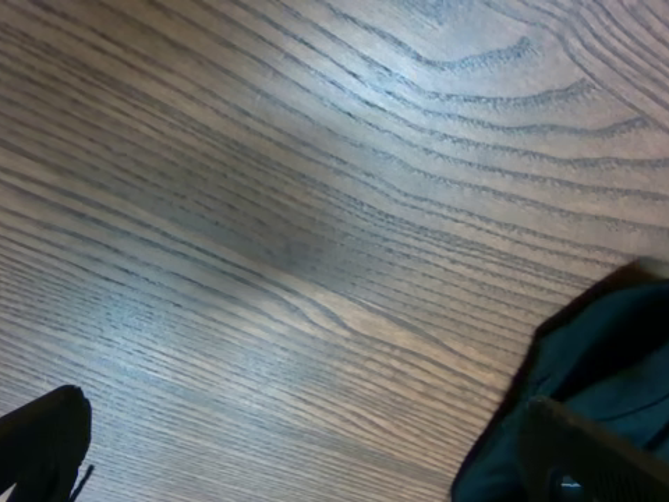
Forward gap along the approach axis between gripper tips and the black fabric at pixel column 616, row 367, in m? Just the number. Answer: 0.096
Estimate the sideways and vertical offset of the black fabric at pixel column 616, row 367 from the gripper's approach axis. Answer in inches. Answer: 5.8 to the right, then 2.7 down
